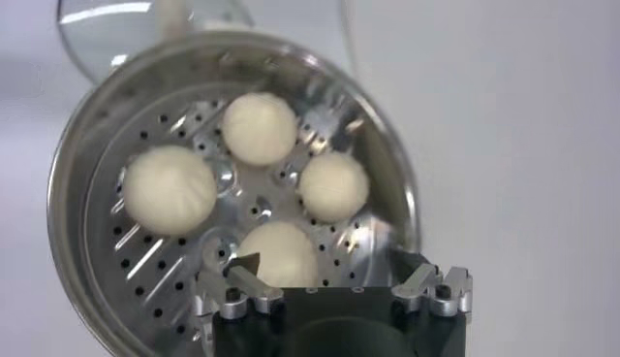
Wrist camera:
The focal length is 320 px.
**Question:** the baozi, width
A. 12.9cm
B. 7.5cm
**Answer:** B.

